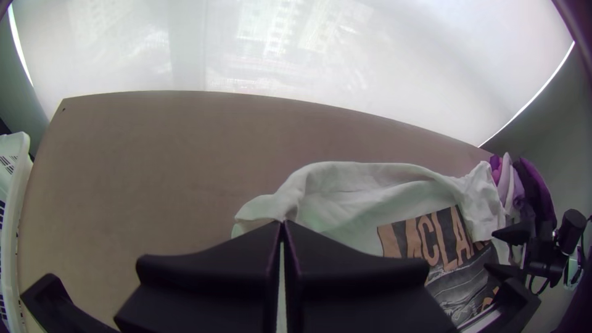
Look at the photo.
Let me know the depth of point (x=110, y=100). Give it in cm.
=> I'd say 22.1 centimeters.
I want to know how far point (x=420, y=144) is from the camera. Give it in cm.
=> 33.4 centimeters.
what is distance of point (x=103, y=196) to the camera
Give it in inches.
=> I'd say 6.7 inches.
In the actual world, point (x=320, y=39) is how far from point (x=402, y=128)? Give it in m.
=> Roughly 0.224 meters in a straight line.
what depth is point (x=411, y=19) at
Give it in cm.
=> Roughly 27.7 centimeters from the viewpoint.
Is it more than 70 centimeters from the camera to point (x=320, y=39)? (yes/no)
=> No
